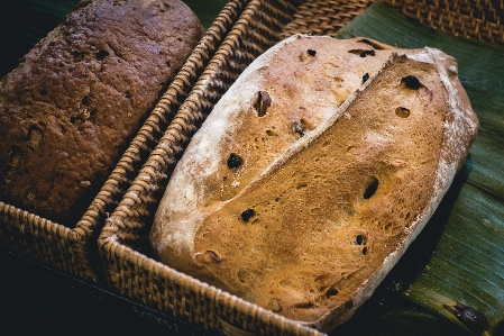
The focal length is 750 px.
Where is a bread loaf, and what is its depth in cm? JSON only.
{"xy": [315, 174], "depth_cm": 48.3}
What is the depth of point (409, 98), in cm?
50.7
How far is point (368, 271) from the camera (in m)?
0.467
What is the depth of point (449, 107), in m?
0.508
